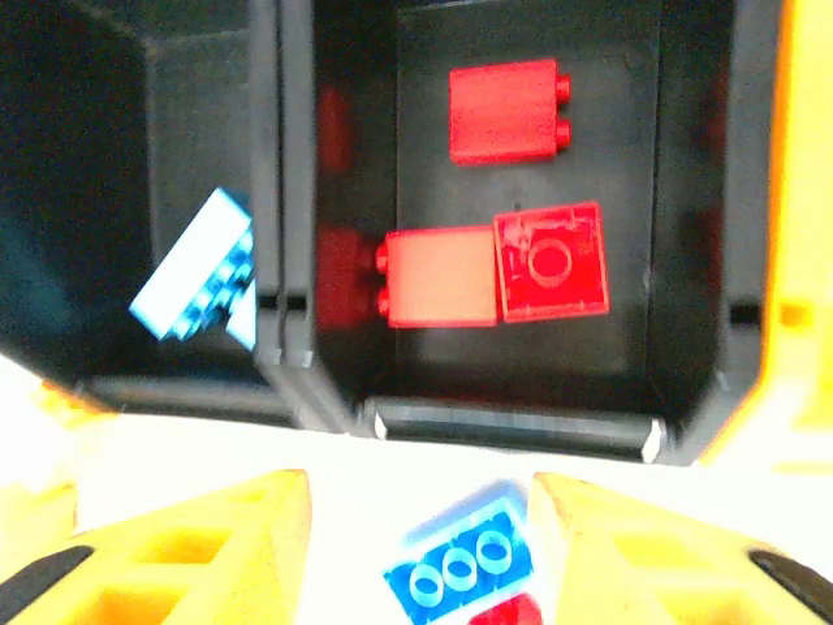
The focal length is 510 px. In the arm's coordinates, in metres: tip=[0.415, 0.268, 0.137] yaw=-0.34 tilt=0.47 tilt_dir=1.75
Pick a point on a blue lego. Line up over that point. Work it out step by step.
Blue lego: at (466, 560)
Where the gripper would land: (478, 398)
Offset right in the picture ≈ -0.006 m
Offset up in the picture ≈ -0.069 m
Picture right, in the arm's axes = (cos(yaw), sin(yaw)) = (cos(-0.34), sin(-0.34)) = (0.943, -0.333)
Picture up, in the arm's axes = (-sin(yaw), cos(yaw)) = (0.333, 0.943)
Move = offset right · picture right + offset up · picture up = -0.006 · (0.943, -0.333) + (-0.069) · (0.333, 0.943) = (-0.029, -0.063) m
Target = tip + move = (0.415, 0.268) + (-0.029, -0.063) = (0.386, 0.205) m
Distance to move = √((-0.029)² + (-0.063)²) = 0.069 m
Already lined up (within 0.02 m)? 0.069 ≥ 0.02, so no
